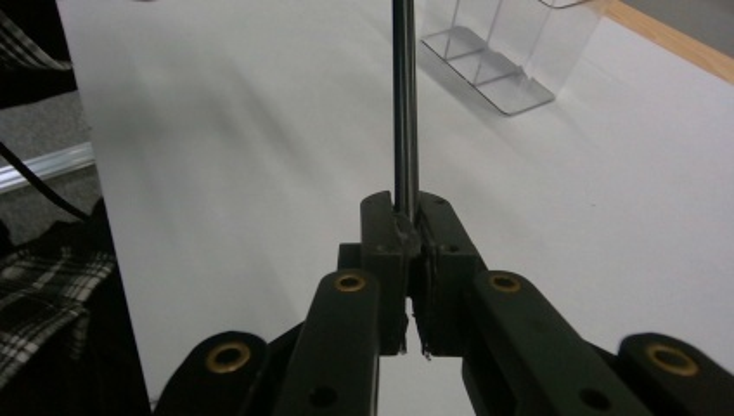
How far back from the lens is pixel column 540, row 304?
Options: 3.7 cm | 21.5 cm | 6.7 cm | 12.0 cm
6.7 cm
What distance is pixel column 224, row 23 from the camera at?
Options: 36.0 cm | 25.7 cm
36.0 cm
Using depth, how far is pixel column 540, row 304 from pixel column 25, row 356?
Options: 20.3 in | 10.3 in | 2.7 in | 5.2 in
10.3 in
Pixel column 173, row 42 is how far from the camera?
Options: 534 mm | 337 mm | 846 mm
337 mm
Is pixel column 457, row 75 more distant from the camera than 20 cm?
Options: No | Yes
Yes
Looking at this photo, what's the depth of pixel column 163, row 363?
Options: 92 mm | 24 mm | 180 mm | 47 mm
180 mm
